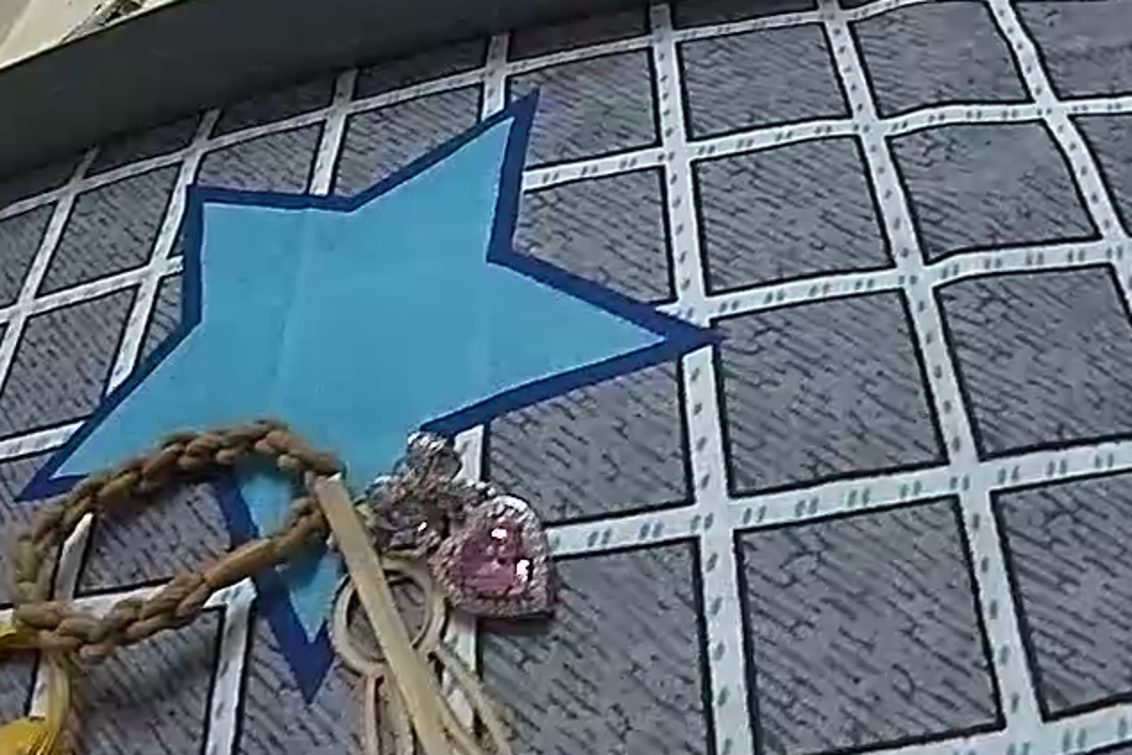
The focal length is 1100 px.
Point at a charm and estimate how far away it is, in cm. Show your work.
Position in the image: (492, 571)
Edge pixels: (493, 496), (493, 618)
Span in pixels = 618 - 496 = 122 px
Real span ≈ 1.8 cm
Depth = focal length * real span / span in pixels = 1100 * 1.8 / 122 = 16.2 cm
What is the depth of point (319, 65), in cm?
25.1
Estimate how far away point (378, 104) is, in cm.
24.3
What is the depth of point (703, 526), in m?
0.166
